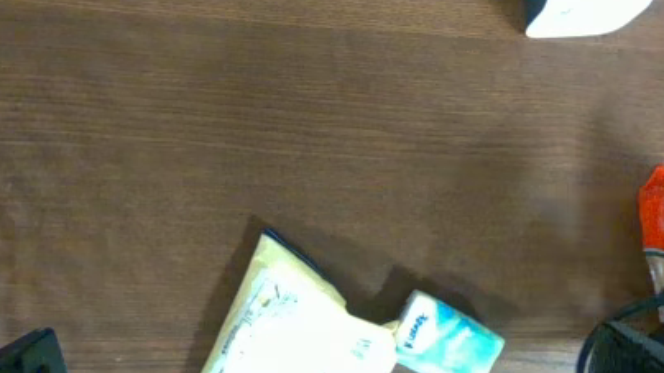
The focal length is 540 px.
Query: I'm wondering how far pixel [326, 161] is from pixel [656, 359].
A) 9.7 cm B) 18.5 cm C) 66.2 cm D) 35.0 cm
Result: D) 35.0 cm
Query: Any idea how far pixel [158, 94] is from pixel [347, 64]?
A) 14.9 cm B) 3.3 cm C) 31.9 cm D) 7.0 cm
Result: A) 14.9 cm
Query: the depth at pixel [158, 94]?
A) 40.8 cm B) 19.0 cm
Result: A) 40.8 cm
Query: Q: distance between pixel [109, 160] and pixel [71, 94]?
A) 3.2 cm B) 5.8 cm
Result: B) 5.8 cm
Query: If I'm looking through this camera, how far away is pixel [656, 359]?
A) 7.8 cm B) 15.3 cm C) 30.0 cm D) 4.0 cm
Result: A) 7.8 cm
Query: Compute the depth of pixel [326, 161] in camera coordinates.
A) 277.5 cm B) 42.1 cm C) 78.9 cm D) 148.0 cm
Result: B) 42.1 cm
